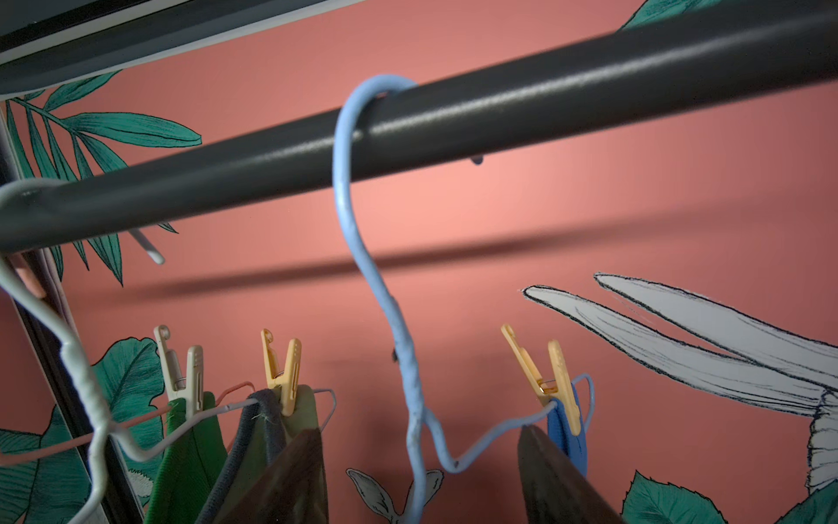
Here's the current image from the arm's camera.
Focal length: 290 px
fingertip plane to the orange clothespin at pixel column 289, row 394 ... 81 mm
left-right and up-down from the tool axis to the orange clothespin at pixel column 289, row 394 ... 87 mm left; 73 mm down
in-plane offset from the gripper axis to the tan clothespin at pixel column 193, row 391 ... 175 mm left; 95 mm down
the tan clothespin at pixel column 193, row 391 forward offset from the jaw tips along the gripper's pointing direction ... 102 mm
